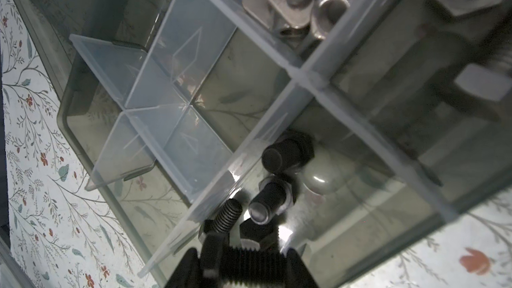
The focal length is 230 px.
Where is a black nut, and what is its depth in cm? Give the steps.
Pixel: (259, 236)
Edges: (240, 232), (278, 237)
Span in pixels = √((278 - 240)² + (237 - 232)²) = 38 px
Physical span ≈ 2.4 cm
Distance from the camera = focal length · physical span / span in pixels = 230 · 2.4 / 38 = 14.5 cm
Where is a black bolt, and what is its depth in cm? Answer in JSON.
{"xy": [228, 263], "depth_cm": 9.2}
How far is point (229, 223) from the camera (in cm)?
15.9
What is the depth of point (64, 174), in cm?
29.2
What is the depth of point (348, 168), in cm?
12.9
